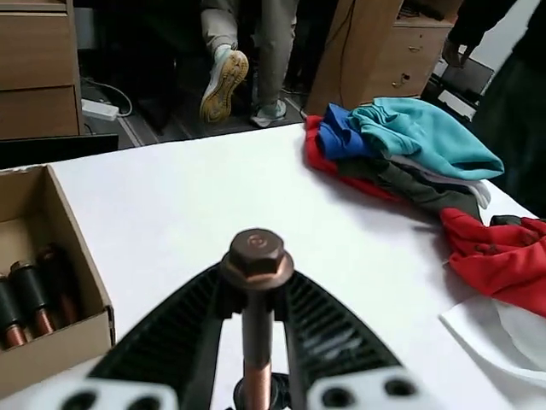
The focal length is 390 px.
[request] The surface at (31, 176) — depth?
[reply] Looks like 301mm.
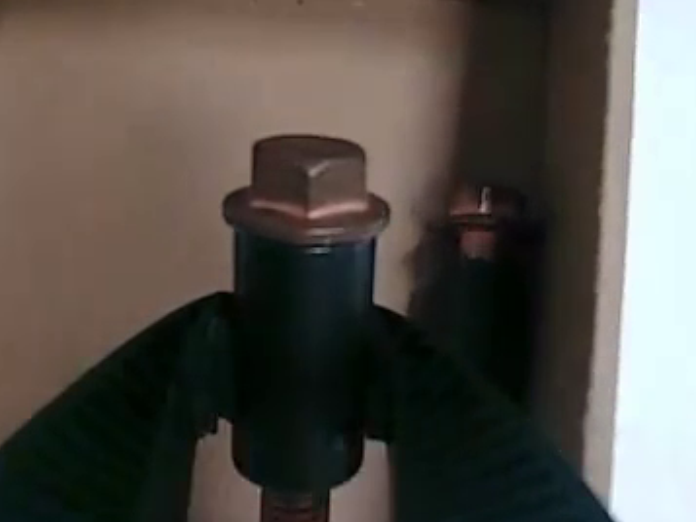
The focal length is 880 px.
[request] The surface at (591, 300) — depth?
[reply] Looks like 147mm.
